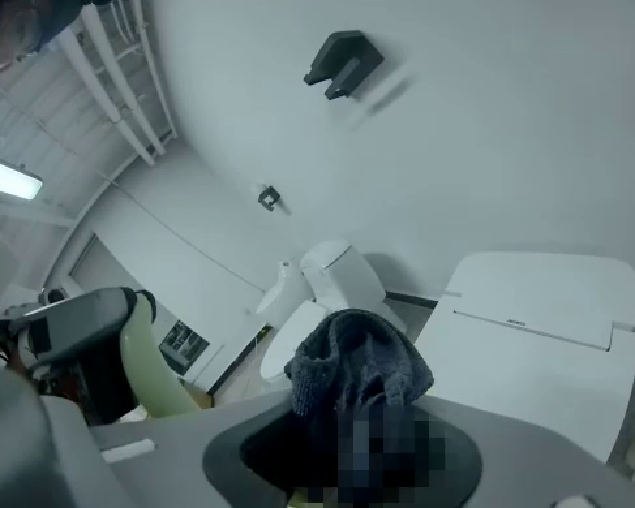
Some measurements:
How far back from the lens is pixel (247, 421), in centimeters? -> 5.6 centimeters
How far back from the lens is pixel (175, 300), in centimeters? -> 216.1 centimeters
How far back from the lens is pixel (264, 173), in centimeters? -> 135.9 centimeters
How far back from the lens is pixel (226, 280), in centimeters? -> 237.0 centimeters
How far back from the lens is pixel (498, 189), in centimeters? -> 36.2 centimeters
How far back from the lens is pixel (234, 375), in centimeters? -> 213.3 centimeters
